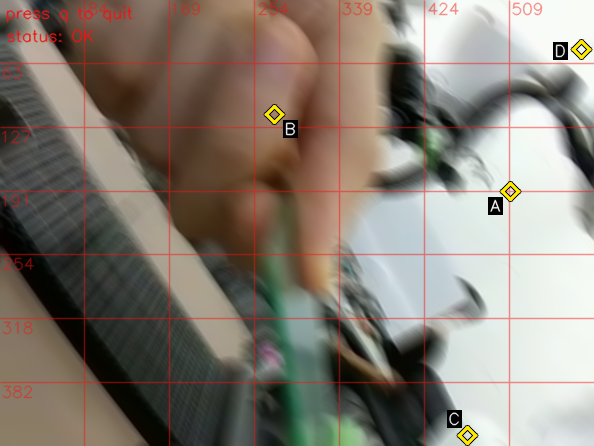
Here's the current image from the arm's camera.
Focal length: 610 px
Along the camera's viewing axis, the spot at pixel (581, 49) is 4.36 m out.
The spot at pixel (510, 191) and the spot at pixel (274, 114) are 4.42 m apart.
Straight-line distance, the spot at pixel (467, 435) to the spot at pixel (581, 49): 4.40 m.
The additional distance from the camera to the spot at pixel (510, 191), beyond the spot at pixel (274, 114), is 4.13 m.
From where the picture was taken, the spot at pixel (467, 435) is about 0.84 m away.
